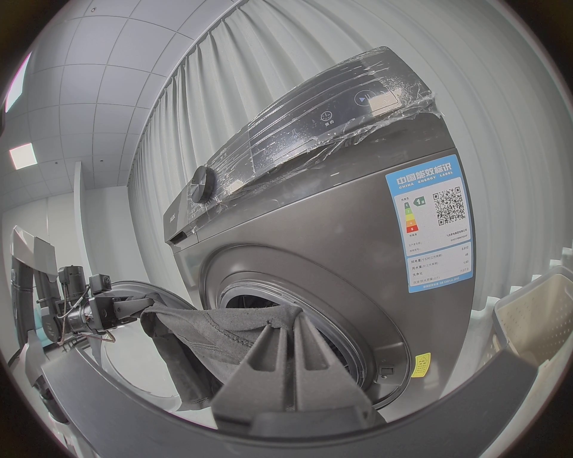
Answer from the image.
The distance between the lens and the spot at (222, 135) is 35in.
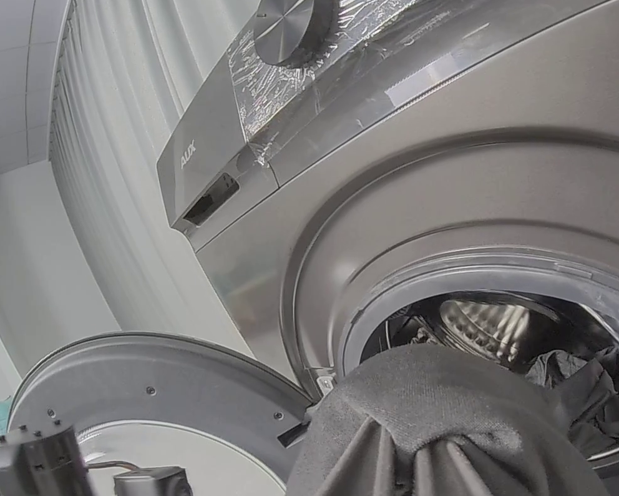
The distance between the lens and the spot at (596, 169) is 4in.
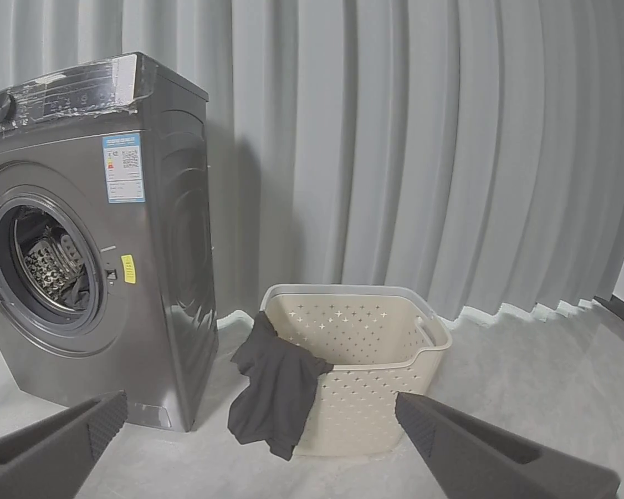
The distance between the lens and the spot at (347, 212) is 42in.
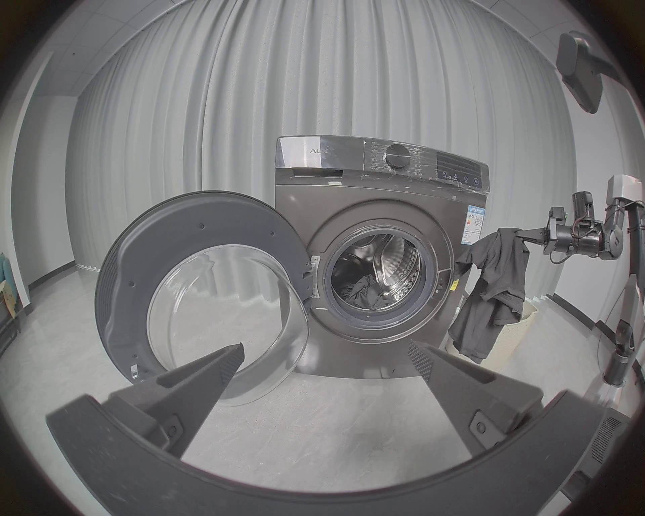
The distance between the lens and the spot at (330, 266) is 19in.
